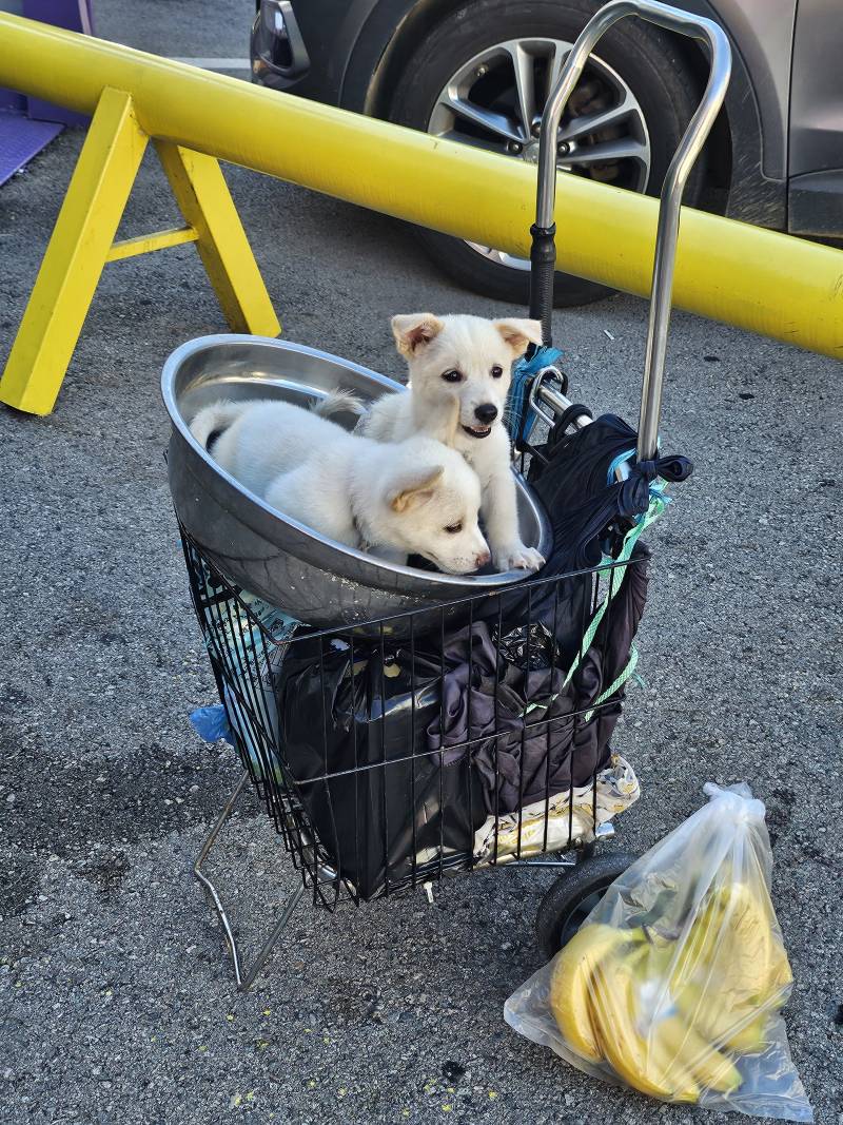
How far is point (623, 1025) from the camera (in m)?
2.18
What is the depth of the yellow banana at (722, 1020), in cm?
219.9
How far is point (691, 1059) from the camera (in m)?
2.19
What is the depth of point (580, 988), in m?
2.22
